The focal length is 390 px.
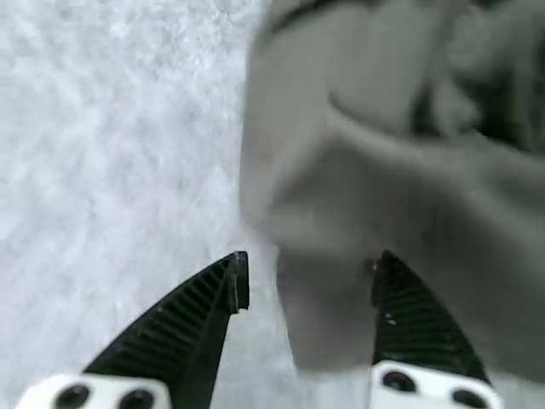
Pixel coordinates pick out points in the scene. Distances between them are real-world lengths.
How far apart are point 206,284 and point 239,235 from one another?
39 millimetres

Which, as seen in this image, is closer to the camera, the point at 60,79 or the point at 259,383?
the point at 60,79

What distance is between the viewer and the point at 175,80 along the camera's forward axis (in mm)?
133

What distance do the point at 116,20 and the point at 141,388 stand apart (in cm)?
11.2

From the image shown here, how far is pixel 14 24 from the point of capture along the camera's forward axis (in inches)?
5.07

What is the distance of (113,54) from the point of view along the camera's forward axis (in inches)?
5.14

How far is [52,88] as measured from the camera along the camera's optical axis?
13.4cm

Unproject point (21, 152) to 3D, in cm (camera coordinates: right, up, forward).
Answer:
(-8.7, 1.7, 14.1)

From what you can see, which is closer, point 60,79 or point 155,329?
point 155,329

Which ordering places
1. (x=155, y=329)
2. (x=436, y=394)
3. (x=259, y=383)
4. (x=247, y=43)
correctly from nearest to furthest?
(x=436, y=394) → (x=155, y=329) → (x=247, y=43) → (x=259, y=383)

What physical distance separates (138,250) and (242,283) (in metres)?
0.051

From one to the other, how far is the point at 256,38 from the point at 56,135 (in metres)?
0.078

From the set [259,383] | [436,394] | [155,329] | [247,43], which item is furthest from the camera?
[259,383]

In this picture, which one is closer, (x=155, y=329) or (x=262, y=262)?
(x=155, y=329)

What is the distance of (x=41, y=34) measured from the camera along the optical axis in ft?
0.425

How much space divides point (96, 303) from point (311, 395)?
0.099 m

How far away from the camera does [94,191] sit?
144 millimetres

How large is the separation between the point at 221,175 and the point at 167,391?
82 mm

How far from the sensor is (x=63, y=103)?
0.445ft

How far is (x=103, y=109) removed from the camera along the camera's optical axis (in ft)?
0.446

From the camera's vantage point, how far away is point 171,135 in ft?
0.453

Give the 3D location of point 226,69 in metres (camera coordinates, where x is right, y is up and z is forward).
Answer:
(-0.012, 0.044, 0.131)

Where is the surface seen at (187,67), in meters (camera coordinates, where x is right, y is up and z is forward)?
(-0.025, 0.045, 0.131)
